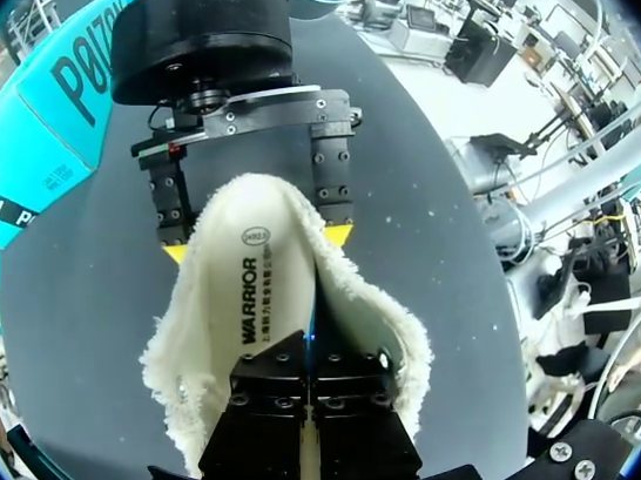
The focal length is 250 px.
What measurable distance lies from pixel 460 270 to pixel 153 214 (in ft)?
0.90

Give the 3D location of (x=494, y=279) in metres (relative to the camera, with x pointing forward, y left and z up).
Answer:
(0.198, -0.172, -0.038)

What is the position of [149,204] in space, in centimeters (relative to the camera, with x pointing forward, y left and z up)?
(17.9, 14.9, 3.2)

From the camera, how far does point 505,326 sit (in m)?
0.18

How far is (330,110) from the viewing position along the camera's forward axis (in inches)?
4.75

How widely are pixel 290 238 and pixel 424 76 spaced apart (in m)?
1.92

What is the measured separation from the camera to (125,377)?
13.4 centimetres

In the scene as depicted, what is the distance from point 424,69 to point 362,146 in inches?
74.36

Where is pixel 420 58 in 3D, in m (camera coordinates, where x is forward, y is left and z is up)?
(1.391, -0.779, 1.373)

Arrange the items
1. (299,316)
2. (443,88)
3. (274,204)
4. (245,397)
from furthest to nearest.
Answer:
(443,88) > (274,204) > (299,316) > (245,397)

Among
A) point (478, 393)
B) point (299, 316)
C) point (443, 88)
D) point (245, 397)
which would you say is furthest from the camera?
point (443, 88)

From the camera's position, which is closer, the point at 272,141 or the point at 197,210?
the point at 197,210

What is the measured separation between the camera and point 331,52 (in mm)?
269

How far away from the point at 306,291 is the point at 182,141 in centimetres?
10.8

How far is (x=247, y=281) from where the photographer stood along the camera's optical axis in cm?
11.7

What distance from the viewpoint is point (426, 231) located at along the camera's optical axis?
201mm

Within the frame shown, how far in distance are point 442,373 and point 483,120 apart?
6.270ft

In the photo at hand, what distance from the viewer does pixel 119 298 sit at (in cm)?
15.3

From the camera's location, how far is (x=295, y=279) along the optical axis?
4.66 inches

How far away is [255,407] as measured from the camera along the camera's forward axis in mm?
62

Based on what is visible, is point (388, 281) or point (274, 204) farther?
point (388, 281)

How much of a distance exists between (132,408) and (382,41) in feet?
7.03
